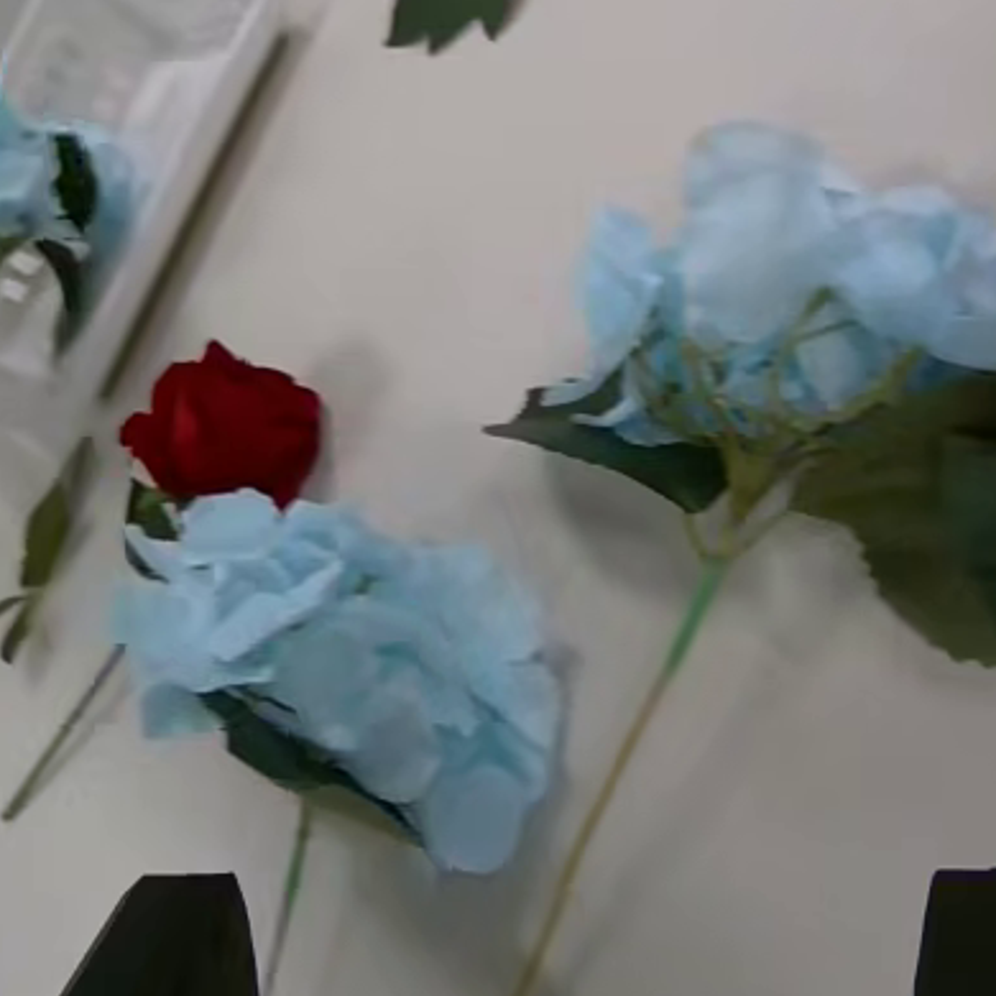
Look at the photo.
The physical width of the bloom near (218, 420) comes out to 7.9 cm.
